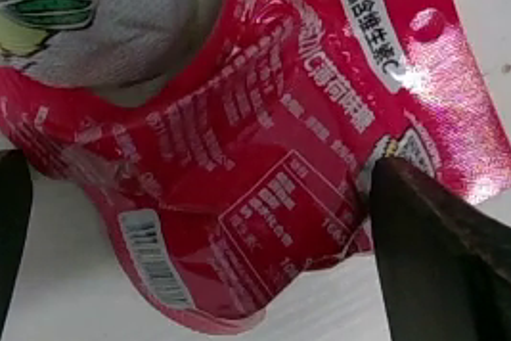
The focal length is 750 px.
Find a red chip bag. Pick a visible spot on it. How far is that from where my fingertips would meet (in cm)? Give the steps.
Where the fingertips would meet: pixel (195, 172), depth ≈ 14.9 cm
Red chip bag: pixel (226, 184), depth ≈ 13.6 cm
Forward = object depth − fingertip depth = 13.6 − 14.9 = -1.3 cm
Right of the fingertips ≈ 0.6 cm
Down from the fingertips ≈ 0.1 cm
Straight-line distance = √(forward² + right² + down²) = √((-1.3)² + 0.6² + 0.1²) = 1.4 cm
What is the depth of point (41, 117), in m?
0.137
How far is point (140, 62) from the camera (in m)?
0.132
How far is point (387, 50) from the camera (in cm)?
14.1
